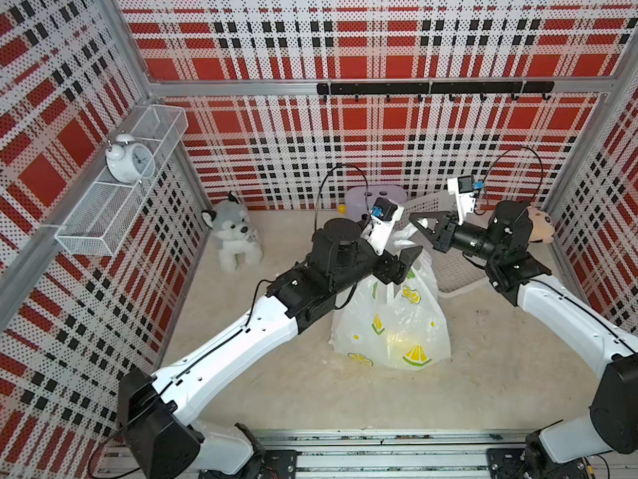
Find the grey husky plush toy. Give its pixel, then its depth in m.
(239, 241), 1.009 m
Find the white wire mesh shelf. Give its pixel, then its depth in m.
(161, 128), 0.919 m
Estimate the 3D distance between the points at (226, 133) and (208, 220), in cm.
27.5
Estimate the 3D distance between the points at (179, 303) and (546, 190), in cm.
123.4
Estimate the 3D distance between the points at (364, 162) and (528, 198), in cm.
58.0
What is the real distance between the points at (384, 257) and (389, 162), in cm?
61.0
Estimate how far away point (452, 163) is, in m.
1.15
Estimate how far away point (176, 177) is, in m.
1.08
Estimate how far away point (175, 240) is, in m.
1.07
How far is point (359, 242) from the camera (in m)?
0.52
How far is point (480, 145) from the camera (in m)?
1.09
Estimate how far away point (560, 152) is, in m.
1.10
